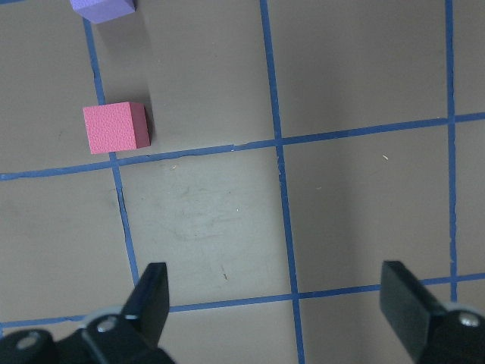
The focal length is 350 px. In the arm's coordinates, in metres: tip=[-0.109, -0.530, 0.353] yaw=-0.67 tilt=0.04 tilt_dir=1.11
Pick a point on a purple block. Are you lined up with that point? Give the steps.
Purple block: pixel (98, 11)
Where the gripper would land: (264, 166)
Error right in the picture: about -0.206 m
Error up in the picture: about 0.203 m
Picture right, in the arm's axes = (cos(yaw), sin(yaw)) = (cos(-0.67), sin(-0.67)) = (0.784, -0.621)
Picture up, in the arm's axes = (-sin(yaw), cos(yaw)) = (0.621, 0.784)
Move = error right * picture right + error up * picture up = -0.206 * (0.784, -0.621) + 0.203 * (0.621, 0.784) = (-0.035, 0.287) m
New position = tip + move = (-0.109, -0.530) + (-0.035, 0.287) = (-0.144, -0.243) m
Length of the move = sqrt((-0.035)^2 + 0.287^2) = 0.289 m
Lined up (within 0.02 m)? 0.289 >= 0.02, so no
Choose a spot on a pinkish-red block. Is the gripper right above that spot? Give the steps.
Pinkish-red block: pixel (115, 125)
Where the gripper would land: (264, 166)
Error right in the picture: about -0.186 m
Error up in the picture: about 0.061 m
Picture right, in the arm's axes = (cos(yaw), sin(yaw)) = (cos(-0.67), sin(-0.67)) = (0.784, -0.621)
Picture up, in the arm's axes = (-sin(yaw), cos(yaw)) = (0.621, 0.784)
Move = error right * picture right + error up * picture up = -0.186 * (0.784, -0.621) + 0.061 * (0.621, 0.784) = (-0.108, 0.163) m
New position = tip + move = (-0.109, -0.530) + (-0.108, 0.163) = (-0.217, -0.367) m
Length of the move = sqrt((-0.108)^2 + 0.163^2) = 0.196 m
Lined up (within 0.02 m)? 0.196 >= 0.02, so no
